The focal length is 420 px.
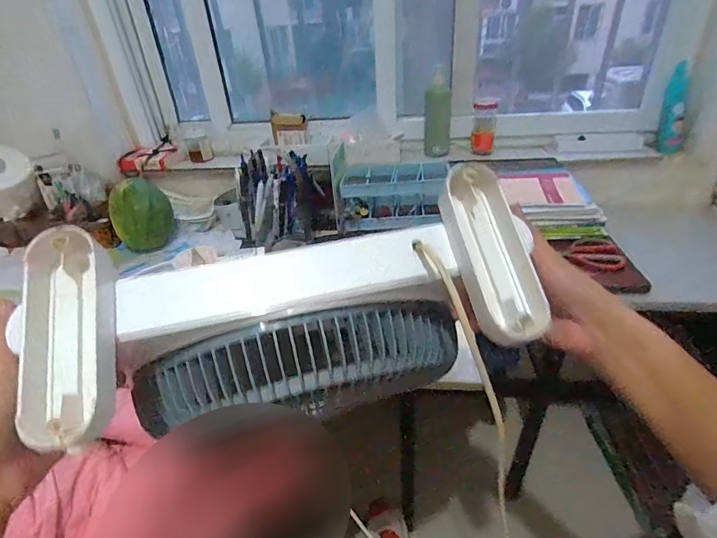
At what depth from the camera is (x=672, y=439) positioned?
31.3cm

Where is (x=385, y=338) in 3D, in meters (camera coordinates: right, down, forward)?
(0.026, 0.069, 0.412)

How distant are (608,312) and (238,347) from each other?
12.37 inches

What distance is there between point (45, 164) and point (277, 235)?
0.79m

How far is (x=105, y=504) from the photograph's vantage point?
0.56 metres

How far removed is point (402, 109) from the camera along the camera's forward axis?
1.13m

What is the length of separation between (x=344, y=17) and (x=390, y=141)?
1.212 feet

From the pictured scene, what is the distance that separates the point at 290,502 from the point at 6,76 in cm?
128.5

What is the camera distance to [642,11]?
1.09 m

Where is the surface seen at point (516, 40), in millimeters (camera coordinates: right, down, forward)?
(502, -728, 1326)

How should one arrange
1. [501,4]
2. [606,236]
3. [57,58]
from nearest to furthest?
[606,236]
[57,58]
[501,4]

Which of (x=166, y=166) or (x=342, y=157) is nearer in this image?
(x=342, y=157)

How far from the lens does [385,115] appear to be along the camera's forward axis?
1131mm

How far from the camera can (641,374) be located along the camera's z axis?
12.69 inches

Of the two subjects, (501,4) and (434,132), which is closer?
(434,132)

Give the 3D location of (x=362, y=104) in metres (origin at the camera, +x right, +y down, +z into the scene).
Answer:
(0.011, -0.452, 1.145)

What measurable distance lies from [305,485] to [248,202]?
56.1 cm

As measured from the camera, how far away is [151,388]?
1.184 feet

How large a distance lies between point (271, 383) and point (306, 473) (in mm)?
465

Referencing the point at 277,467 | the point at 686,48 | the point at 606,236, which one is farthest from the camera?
the point at 686,48

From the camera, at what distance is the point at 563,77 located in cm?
127.0

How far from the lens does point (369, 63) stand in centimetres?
110.1
